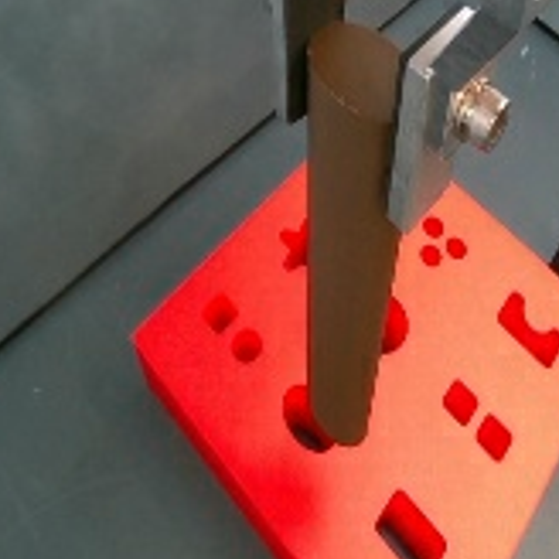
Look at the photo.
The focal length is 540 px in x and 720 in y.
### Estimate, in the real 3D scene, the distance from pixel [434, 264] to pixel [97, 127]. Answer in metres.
About 0.26 meters

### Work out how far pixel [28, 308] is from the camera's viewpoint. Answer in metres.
About 0.40 meters

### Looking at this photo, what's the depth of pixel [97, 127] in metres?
About 0.41 meters

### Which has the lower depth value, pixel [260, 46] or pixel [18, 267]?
Pixel [18, 267]

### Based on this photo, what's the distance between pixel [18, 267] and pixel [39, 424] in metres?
About 0.08 meters

